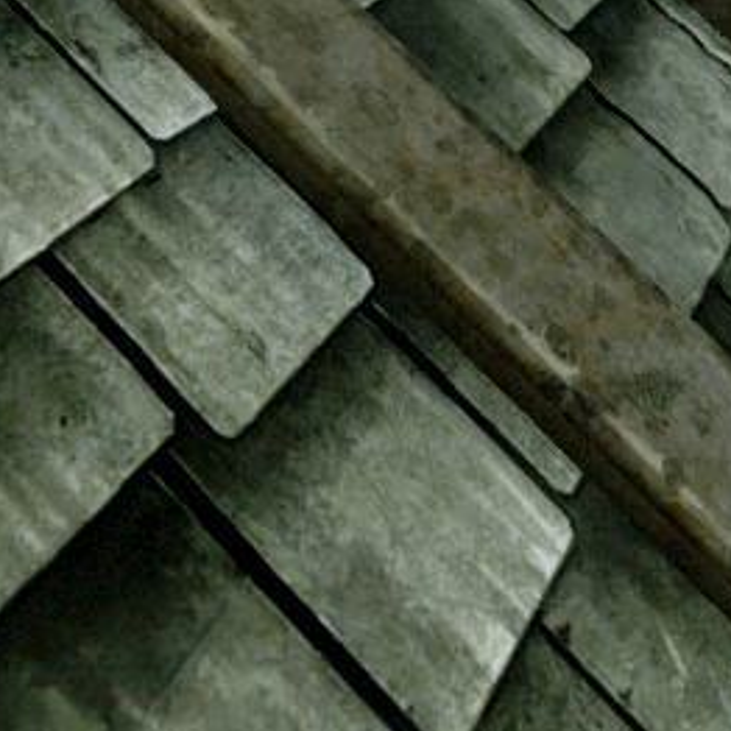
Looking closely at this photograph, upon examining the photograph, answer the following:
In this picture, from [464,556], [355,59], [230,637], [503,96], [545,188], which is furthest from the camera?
[503,96]

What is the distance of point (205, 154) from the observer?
7.38 ft

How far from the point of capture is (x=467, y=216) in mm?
2463

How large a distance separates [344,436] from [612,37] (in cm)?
211

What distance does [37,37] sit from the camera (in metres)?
2.09

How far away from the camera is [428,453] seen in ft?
7.45

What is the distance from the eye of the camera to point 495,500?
232cm

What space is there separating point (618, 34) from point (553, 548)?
205cm

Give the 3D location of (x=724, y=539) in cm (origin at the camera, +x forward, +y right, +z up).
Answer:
(248, 81, -38)

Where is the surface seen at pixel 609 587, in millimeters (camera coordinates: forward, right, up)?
(2421, 542, -496)

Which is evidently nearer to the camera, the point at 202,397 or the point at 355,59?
the point at 202,397

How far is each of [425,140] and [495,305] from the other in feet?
1.63

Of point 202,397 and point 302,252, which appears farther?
point 302,252

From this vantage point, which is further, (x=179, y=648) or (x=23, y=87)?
(x=23, y=87)

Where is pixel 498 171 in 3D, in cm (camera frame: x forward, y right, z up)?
(260, 36, 56)

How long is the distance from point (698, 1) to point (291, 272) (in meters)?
2.49

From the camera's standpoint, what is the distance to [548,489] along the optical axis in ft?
7.96

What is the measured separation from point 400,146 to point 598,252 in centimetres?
64

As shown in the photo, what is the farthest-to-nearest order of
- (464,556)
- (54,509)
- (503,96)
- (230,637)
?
1. (503,96)
2. (464,556)
3. (230,637)
4. (54,509)

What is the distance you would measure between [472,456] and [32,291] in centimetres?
113

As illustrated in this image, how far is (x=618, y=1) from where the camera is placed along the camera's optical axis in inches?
140

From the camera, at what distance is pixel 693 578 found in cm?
255

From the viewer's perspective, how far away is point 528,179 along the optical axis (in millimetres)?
2650
